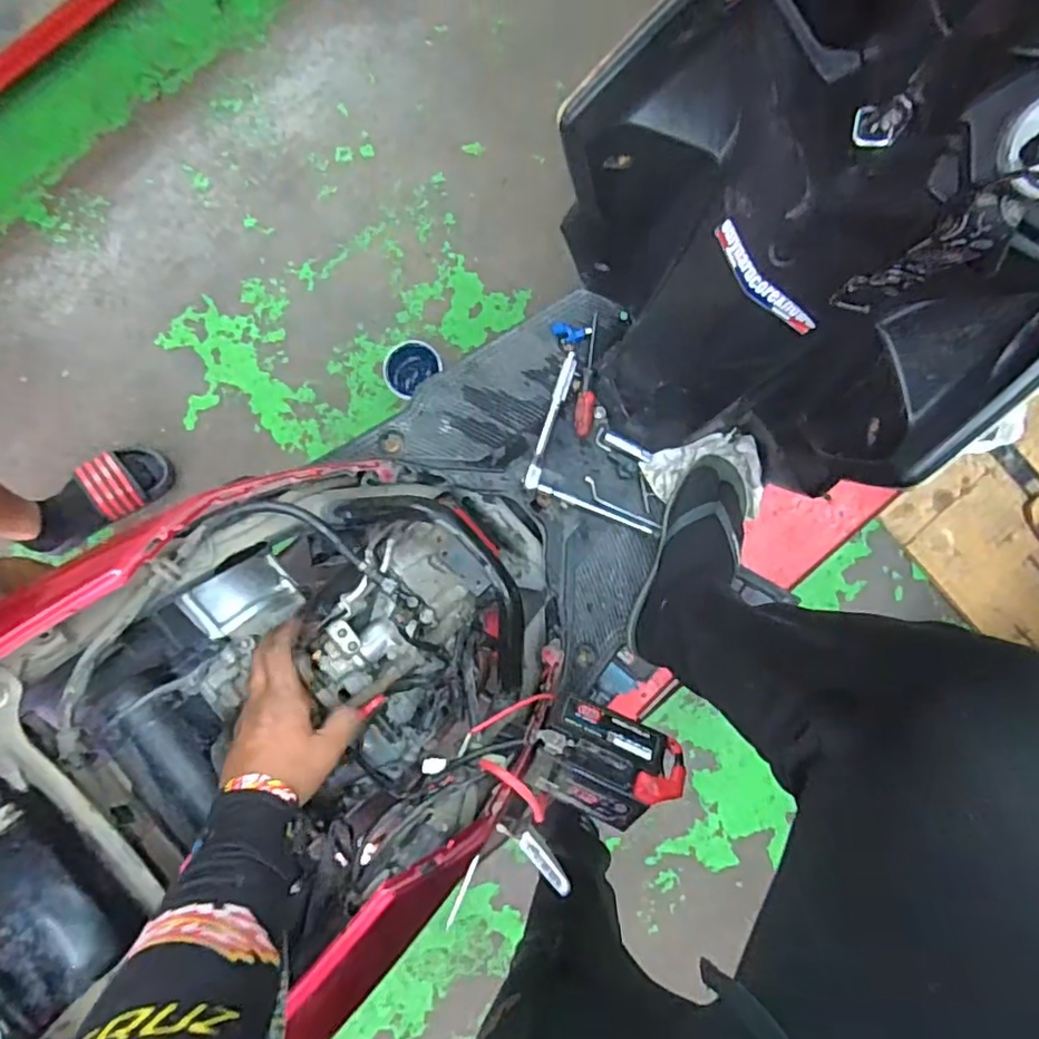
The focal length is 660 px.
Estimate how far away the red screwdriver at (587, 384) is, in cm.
84.3
